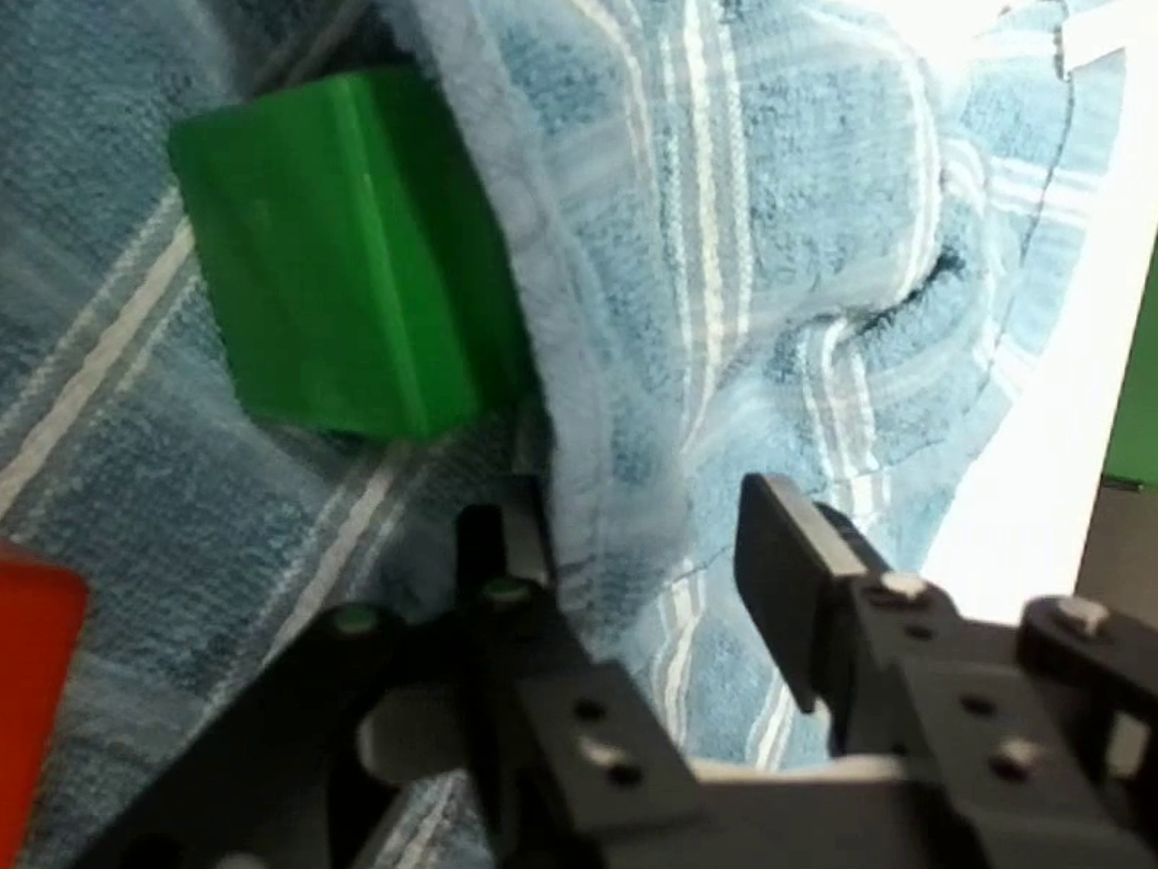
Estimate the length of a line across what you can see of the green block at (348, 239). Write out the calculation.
Physical span: about 4.9 cm
Endpoints: (304, 84), (405, 440)
Apparent span = sqrt((405 - 304)^2 + (440 - 84)^2) = 370 px
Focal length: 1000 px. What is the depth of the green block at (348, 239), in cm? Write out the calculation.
Depth = focal length * physical span / apparent span = 1000 * 4.9 / 370 = 13.2 cm
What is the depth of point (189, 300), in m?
0.17
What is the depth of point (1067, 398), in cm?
44.5
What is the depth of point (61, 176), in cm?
14.9
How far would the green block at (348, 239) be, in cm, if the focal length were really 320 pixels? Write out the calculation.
Depth = focal length * physical span / apparent span = 320 * 4.9 / 370 = 4.2 cm
